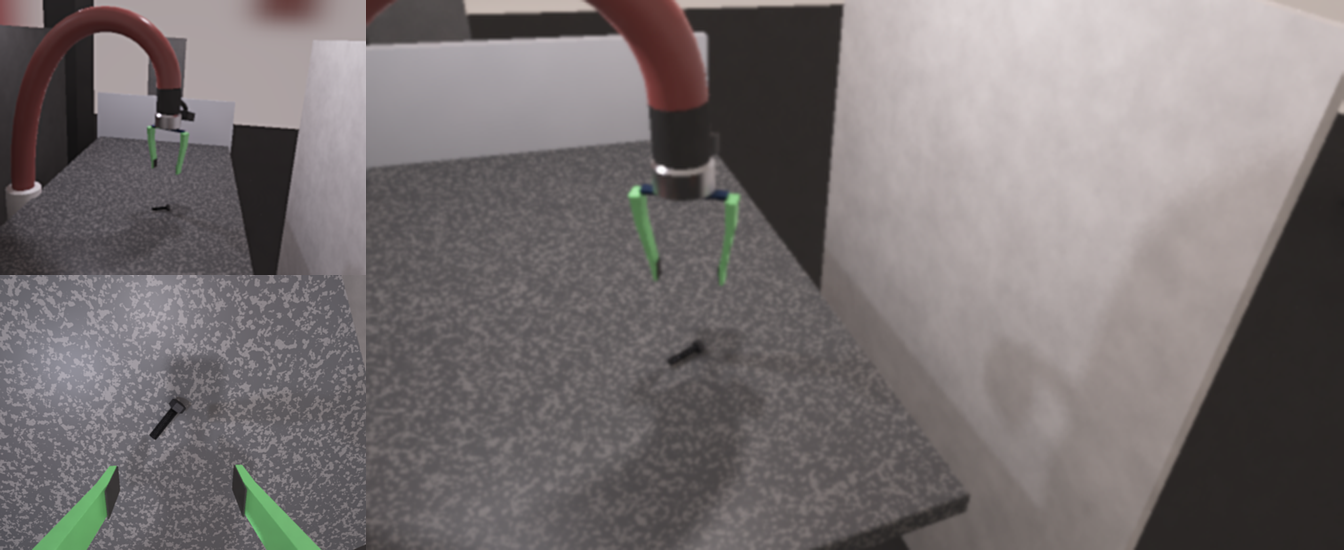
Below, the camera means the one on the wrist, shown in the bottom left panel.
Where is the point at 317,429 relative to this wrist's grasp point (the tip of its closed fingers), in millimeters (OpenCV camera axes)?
(160, -20, 125)

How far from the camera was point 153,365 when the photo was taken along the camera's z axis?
0.742 feet

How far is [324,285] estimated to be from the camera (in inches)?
8.34

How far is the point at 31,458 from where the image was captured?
0.822ft

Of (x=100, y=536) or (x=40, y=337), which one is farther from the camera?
(x=100, y=536)

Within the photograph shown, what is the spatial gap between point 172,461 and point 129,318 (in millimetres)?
158

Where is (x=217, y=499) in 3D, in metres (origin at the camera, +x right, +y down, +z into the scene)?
(0.044, 0.109, 0.282)

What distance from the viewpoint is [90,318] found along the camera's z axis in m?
0.210

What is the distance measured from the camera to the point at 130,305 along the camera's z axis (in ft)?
0.683

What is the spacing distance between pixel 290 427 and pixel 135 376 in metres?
0.182

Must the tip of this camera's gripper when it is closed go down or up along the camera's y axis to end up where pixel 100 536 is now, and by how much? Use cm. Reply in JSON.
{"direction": "down", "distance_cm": 12.1}

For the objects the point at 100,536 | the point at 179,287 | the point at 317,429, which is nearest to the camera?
the point at 179,287

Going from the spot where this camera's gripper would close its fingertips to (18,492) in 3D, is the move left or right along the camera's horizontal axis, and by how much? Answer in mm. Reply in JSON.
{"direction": "left", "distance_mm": 190}

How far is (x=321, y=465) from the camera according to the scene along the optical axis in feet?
0.903

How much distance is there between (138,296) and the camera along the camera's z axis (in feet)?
0.676

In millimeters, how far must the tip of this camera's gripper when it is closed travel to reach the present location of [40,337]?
188

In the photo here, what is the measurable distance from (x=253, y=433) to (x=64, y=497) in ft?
0.778

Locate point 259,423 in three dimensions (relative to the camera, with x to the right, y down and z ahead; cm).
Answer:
(8.7, 1.2, 25.3)

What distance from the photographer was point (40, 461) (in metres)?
0.252

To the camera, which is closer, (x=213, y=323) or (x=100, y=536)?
(x=213, y=323)

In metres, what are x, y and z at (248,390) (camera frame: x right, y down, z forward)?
(0.070, -0.024, 0.240)

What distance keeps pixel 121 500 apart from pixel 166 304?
8.97 inches

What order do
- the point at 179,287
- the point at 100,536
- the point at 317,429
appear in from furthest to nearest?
1. the point at 100,536
2. the point at 317,429
3. the point at 179,287

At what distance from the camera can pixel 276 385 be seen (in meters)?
0.240

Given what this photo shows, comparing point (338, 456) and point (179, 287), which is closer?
point (179, 287)

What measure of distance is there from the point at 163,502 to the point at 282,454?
0.513 feet

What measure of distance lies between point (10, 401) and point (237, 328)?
0.242 meters
